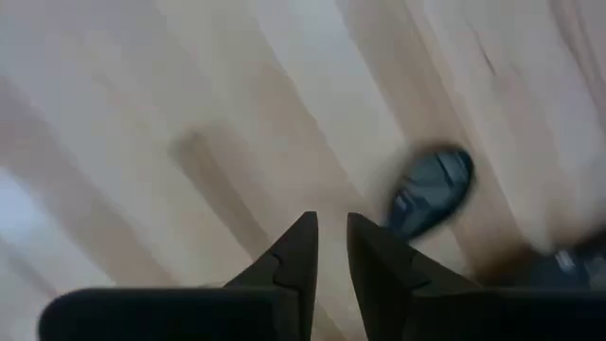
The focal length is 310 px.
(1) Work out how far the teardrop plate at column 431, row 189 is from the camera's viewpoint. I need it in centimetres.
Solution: 20.1
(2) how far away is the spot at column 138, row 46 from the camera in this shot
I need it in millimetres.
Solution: 173
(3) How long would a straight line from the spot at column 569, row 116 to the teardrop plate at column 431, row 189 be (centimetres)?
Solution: 10.7
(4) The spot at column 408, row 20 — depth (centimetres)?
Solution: 18.1
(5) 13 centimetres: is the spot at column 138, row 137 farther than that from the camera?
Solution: Yes.
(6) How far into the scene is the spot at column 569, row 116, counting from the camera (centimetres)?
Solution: 20.5
